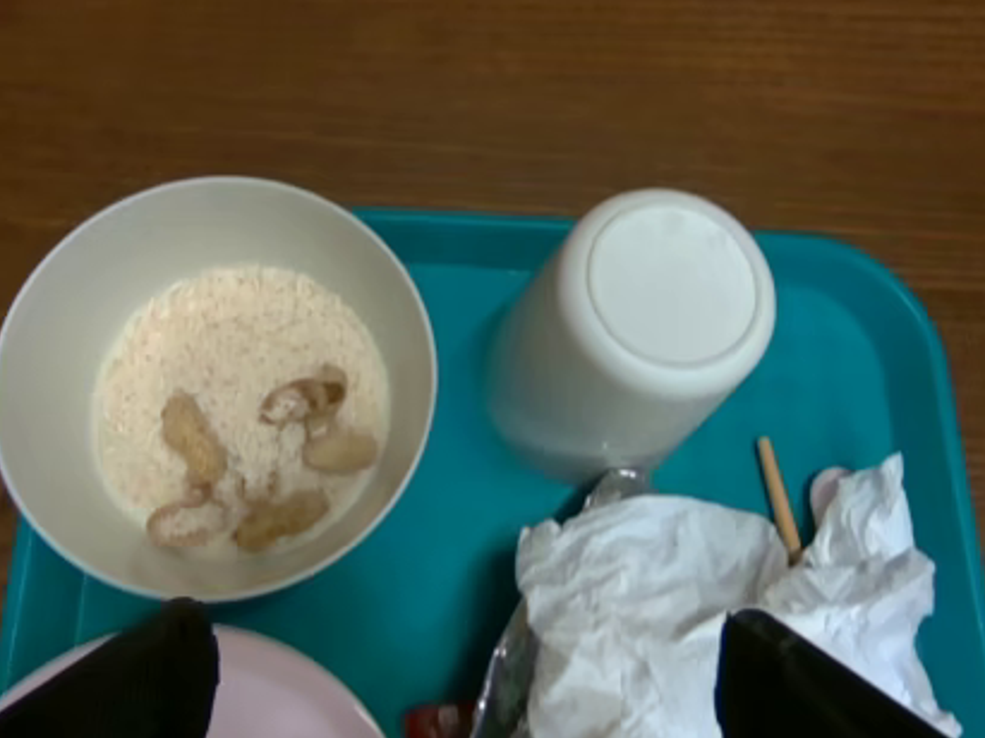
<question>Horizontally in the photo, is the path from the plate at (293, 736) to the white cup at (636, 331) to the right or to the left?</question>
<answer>Right</answer>
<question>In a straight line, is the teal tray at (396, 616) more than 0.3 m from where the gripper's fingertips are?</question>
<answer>No</answer>
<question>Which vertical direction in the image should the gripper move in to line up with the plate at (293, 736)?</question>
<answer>Down</answer>
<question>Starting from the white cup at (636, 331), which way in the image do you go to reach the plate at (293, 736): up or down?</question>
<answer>Down</answer>
